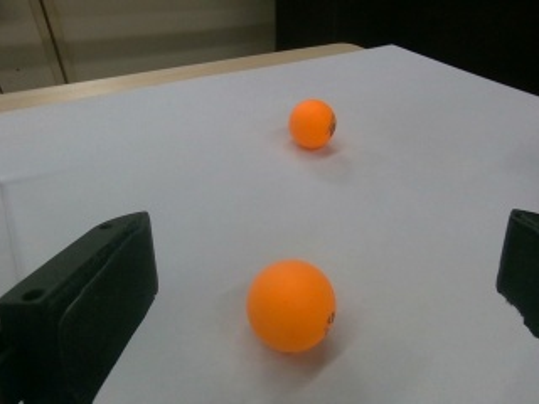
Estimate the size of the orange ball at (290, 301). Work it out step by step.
Real size ≈ 3.8 cm
Edges: (290, 260), (290, 350)
Size in the image = 350 - 260 = 90 px
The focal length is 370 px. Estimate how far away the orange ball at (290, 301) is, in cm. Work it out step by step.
Distance from the camera = focal length * real size / size in the image = 370 * 3.8 / 90 = 15.6 cm
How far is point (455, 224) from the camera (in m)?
0.253
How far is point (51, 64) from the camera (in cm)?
127.7
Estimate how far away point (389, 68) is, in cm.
50.2
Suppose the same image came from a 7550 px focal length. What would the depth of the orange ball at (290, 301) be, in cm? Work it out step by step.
Distance from the camera = focal length * real size / size in the image = 7550 * 3.8 / 90 = 318.8 cm
